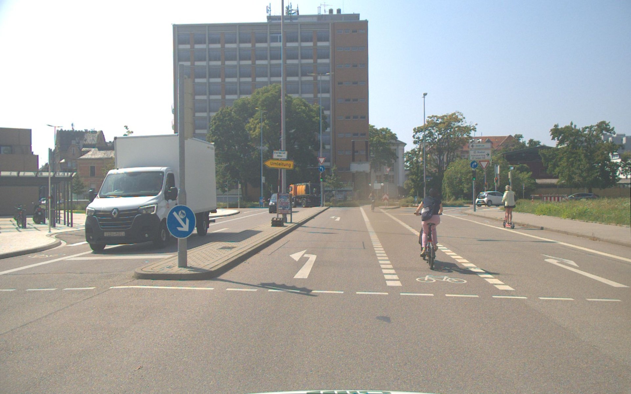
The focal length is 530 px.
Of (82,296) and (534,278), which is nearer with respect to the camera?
(82,296)

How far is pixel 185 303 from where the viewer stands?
7373 millimetres

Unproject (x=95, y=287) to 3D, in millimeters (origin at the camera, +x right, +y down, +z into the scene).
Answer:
(-3683, 1464, 8670)

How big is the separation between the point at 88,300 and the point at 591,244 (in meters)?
14.8

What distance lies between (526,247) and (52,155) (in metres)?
18.0

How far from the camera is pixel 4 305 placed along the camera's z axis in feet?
24.2

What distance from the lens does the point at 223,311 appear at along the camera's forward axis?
22.6ft

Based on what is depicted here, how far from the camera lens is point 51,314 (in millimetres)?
6779

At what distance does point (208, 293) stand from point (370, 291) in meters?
2.49

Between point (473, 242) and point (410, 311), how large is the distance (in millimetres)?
10342

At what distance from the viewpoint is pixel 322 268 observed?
10.7m

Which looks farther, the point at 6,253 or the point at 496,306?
the point at 6,253

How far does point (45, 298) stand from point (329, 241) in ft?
31.4

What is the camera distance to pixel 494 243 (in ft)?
53.6

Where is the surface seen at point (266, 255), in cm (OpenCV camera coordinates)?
(-131, 142, 1280)

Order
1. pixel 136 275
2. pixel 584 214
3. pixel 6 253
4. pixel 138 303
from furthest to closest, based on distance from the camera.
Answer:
pixel 584 214 > pixel 6 253 > pixel 136 275 > pixel 138 303

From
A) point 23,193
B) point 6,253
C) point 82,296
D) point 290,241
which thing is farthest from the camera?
point 23,193

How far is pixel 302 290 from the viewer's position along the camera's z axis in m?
8.42

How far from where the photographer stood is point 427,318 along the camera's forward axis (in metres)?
6.60

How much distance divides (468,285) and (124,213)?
30.6 feet

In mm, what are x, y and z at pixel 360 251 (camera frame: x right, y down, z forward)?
(1047, 1441, 13968)

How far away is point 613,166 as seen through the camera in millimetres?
79558
